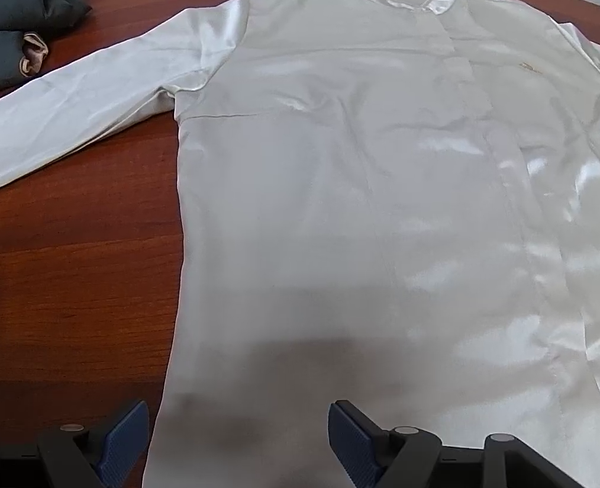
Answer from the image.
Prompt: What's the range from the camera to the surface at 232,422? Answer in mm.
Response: Maybe 209 mm.

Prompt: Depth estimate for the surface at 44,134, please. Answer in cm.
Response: The camera is 36.1 cm from the surface at 44,134.

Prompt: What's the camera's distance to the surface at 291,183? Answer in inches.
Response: Somewhere near 11.8 in.

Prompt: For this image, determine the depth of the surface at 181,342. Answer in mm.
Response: Around 235 mm.

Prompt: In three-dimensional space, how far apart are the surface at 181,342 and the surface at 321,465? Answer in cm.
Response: Best guess: 10.2 cm.

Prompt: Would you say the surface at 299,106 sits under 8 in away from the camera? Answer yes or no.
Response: no

